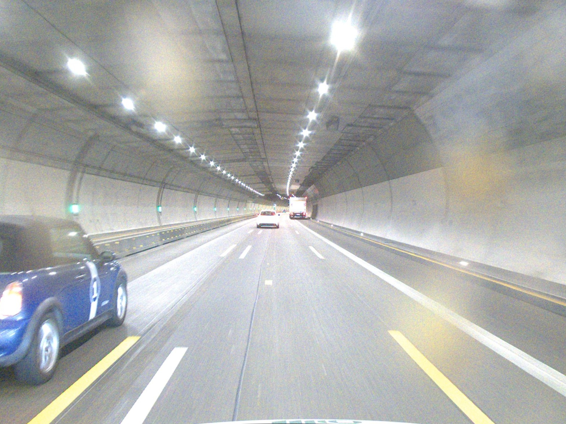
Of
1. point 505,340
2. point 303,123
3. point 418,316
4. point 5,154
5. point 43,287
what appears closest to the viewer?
point 43,287

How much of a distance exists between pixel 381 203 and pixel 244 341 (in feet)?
90.2

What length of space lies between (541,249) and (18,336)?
11657mm

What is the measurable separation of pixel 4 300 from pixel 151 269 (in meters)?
10.2

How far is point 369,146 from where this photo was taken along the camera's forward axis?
30493mm

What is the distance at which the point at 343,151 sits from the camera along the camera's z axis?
36210 mm

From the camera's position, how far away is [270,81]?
57.6ft

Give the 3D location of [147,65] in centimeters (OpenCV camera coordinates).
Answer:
(-367, -377, 1548)

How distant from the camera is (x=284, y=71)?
16261 mm

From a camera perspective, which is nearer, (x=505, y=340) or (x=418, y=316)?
(x=505, y=340)

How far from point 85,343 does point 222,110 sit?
17.2 meters

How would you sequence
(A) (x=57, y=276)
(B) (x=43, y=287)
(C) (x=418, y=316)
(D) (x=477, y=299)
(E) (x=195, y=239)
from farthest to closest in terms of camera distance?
1. (E) (x=195, y=239)
2. (D) (x=477, y=299)
3. (C) (x=418, y=316)
4. (A) (x=57, y=276)
5. (B) (x=43, y=287)

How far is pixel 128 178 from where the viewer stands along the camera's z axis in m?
36.2

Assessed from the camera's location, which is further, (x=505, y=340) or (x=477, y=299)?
(x=477, y=299)

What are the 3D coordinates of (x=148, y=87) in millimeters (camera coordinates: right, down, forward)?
(-4211, -3723, 17874)

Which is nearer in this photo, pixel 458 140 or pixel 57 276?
pixel 57 276

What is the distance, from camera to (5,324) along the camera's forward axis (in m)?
3.94

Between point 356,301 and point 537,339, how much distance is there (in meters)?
3.32

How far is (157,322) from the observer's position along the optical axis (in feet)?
25.6

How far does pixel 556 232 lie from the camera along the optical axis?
12.4 metres

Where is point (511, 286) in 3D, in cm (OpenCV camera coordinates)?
(471, 145, 1175)

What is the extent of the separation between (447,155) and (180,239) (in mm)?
13701

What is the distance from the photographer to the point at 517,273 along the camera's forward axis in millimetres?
13320
